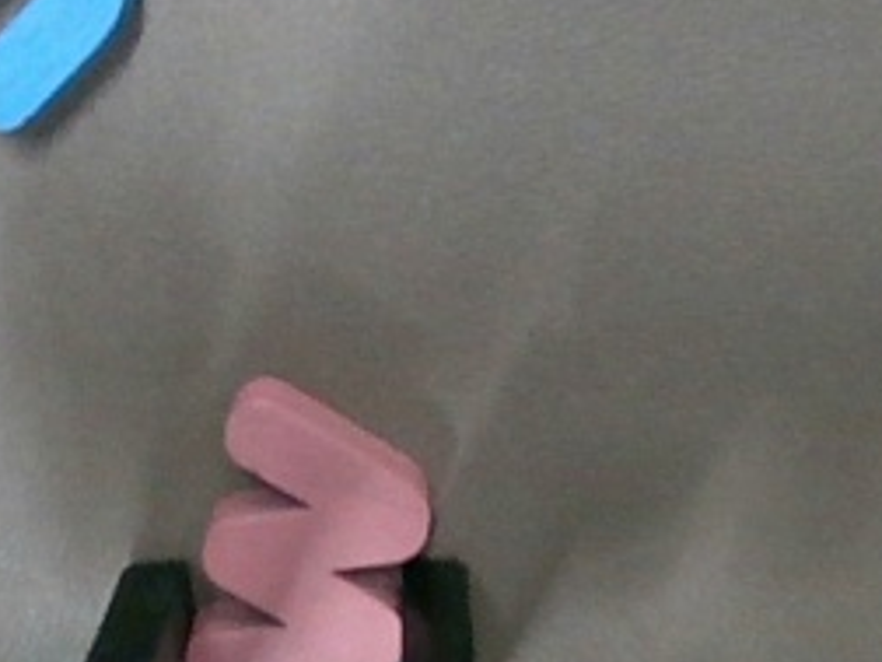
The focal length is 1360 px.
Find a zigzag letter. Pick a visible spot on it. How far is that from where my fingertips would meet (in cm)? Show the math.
Where the fingertips would meet: pixel (292, 632), depth ~ 16.4 cm
Zigzag letter: pixel (309, 558), depth ~ 14.8 cm
Ahead = object depth - fingertip depth = 14.8 - 16.4 = -1.6 cm
Right of the fingertips ~ 0.3 cm
Down from the fingertips ~ -1.4 cm
Distance = sqrt(ahead**2 + right**2 + down**2) = sqrt((-1.6)**2 + 0.3**2 + (-1.4)**2) = 2.1 cm
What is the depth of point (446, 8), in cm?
14.8
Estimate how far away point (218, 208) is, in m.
0.15
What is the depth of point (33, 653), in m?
0.16
